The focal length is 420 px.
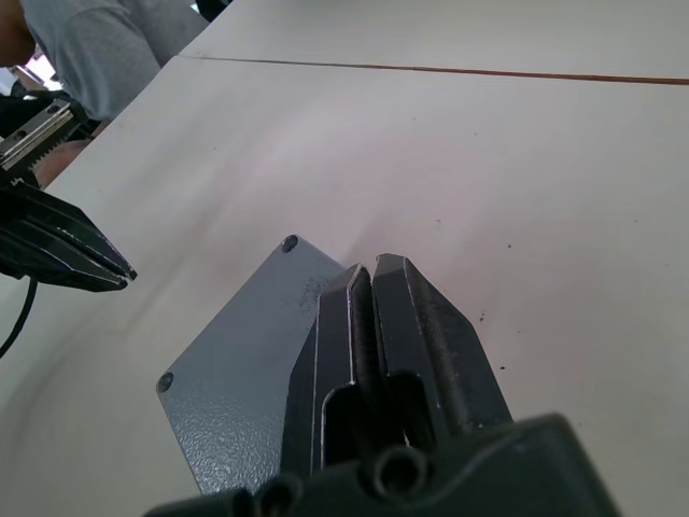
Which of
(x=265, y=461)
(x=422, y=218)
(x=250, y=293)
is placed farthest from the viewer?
(x=422, y=218)

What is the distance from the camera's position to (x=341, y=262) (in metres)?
0.184

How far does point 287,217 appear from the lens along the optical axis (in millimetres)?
224

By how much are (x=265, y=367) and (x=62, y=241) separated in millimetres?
121

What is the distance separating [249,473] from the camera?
0.097 m

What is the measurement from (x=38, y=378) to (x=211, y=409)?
193mm

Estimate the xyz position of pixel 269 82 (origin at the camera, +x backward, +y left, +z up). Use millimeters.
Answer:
(-348, 62, 141)

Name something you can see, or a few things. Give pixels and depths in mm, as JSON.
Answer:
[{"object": "grey shirt", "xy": [97, 43], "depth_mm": 787}]

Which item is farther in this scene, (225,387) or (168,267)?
(168,267)

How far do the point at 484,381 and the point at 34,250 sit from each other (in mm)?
189

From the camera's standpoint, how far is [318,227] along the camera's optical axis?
20.6 centimetres

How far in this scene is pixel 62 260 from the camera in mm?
175

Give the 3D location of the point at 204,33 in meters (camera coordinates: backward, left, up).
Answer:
(-0.496, 0.166, 0.260)

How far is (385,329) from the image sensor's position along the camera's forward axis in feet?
0.230

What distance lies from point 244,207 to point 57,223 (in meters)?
0.099

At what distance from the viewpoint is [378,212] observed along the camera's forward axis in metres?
0.198

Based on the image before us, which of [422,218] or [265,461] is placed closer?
[265,461]

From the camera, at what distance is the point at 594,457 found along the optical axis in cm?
11.3
